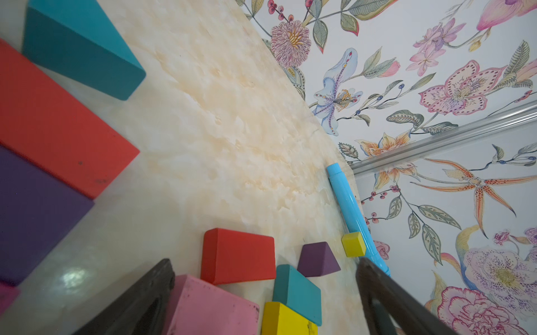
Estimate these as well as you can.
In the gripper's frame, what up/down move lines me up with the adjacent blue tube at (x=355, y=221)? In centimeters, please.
The gripper should go 16.5 cm down.
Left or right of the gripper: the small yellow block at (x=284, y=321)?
That's right.
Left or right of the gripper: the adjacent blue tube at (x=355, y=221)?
That's right.
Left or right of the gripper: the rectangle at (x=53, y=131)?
That's left.
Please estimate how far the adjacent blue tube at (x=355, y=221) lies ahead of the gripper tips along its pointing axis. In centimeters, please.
Roughly 20.9 cm.
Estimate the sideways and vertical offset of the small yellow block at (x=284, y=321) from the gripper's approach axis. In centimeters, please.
Move the gripper 1.3 cm right and 7.2 cm down.
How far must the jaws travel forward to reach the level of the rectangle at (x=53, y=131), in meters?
Roughly 0.009 m ahead of the tips.
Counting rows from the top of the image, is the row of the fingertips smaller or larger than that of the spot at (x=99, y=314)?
The row number is smaller for the fingertips.
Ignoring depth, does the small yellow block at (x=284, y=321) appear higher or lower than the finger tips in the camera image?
In the camera image, the small yellow block at (x=284, y=321) appears lower than the finger tips.
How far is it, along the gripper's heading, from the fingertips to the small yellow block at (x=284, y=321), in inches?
0.5 in in the pointing direction.
